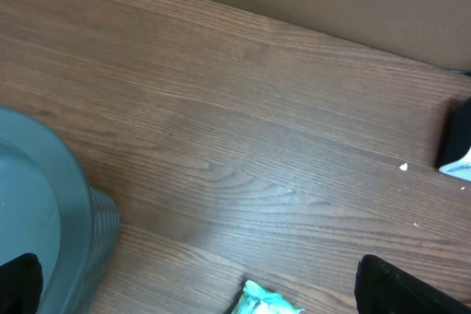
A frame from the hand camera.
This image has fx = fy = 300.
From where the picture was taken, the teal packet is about 38.6 cm away.
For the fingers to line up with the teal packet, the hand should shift 9.0 cm right.
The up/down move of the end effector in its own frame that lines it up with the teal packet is 27.0 cm down.
